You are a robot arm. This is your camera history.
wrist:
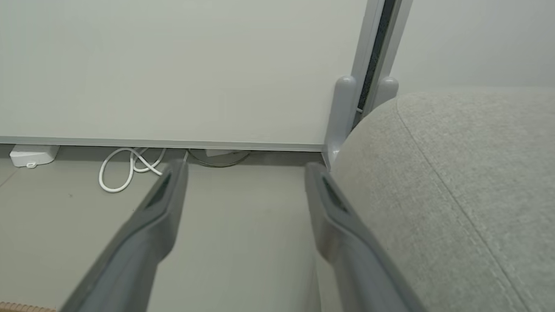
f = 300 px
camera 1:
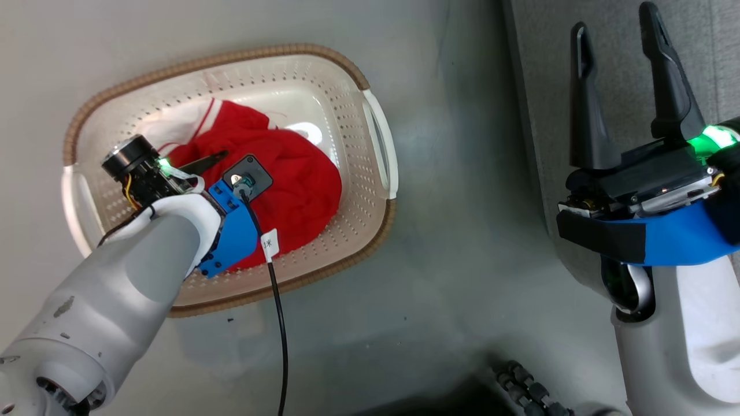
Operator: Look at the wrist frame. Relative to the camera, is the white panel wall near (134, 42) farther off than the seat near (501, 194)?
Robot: yes
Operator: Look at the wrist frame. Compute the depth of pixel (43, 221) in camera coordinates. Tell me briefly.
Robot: Somewhere near 538 mm.
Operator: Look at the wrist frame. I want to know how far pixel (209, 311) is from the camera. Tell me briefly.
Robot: Pixel (209, 311) sits about 444 mm away.
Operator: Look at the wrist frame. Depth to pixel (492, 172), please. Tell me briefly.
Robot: It's 193 mm away.
